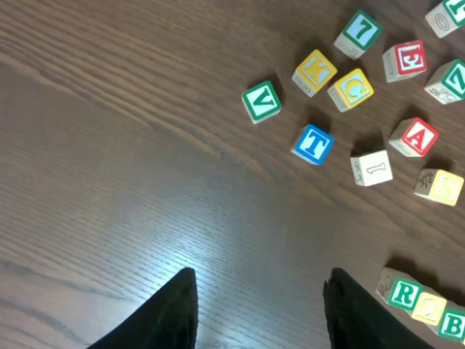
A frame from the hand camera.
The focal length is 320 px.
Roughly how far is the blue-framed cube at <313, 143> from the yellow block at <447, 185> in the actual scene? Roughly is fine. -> 142 millimeters.
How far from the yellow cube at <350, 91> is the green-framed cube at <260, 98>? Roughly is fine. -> 88 millimeters.
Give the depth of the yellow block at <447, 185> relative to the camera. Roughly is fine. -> 313 millimeters.
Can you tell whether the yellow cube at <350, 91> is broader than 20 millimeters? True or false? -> True.
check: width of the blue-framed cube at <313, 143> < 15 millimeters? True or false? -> False.
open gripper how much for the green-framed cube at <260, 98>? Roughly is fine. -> 32 millimeters.
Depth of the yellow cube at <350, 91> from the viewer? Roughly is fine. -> 305 millimeters.
